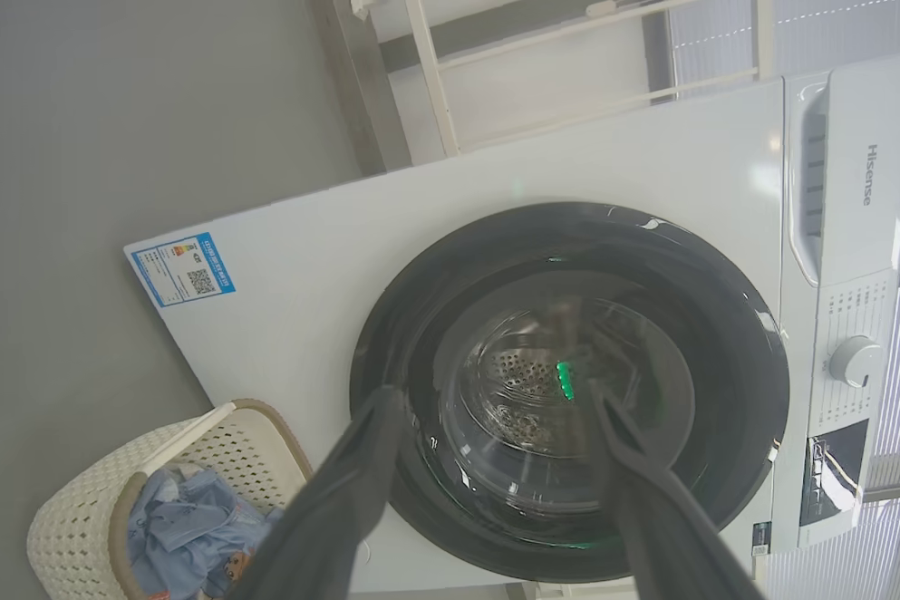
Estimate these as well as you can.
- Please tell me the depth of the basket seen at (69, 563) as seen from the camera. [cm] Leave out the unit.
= 33.1
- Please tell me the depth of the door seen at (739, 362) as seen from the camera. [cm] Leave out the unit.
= 43.8
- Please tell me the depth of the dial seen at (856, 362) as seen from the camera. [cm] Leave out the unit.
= 44.4
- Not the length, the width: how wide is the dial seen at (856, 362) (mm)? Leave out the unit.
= 45
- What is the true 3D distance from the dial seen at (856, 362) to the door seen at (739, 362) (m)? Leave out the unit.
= 0.126
